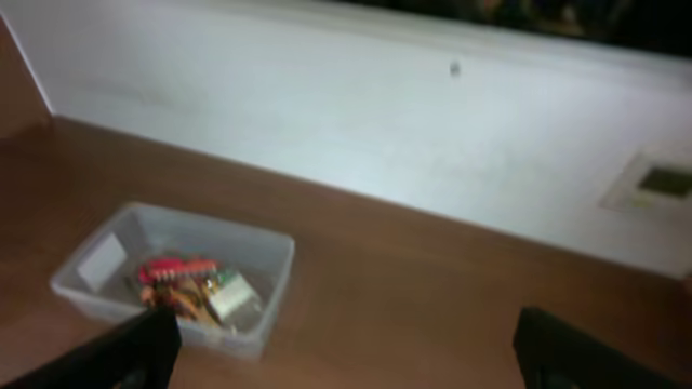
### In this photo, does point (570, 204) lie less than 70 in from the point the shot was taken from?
yes

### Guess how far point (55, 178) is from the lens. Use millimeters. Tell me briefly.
The distance between the lens and point (55, 178) is 797 mm.

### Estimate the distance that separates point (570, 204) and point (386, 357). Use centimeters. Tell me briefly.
The segment joining point (570, 204) and point (386, 357) has a length of 47.0 cm.

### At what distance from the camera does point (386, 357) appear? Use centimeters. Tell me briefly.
Along the camera's viewing axis, point (386, 357) is 55.0 cm out.

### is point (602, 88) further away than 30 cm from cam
yes

